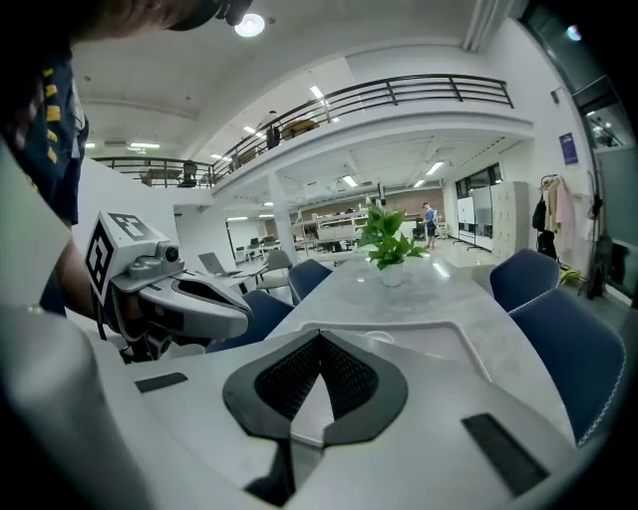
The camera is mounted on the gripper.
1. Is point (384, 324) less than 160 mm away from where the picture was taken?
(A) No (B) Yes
(A)
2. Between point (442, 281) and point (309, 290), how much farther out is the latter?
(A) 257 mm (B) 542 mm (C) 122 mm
(A)
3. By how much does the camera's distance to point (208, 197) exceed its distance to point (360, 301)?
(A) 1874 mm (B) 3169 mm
(B)
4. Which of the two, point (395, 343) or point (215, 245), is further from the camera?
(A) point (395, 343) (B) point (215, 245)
(B)
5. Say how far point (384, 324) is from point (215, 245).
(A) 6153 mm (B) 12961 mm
(A)
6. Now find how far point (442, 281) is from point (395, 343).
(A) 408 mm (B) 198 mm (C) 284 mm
(A)
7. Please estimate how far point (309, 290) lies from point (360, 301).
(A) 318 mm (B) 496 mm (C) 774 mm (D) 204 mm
(A)
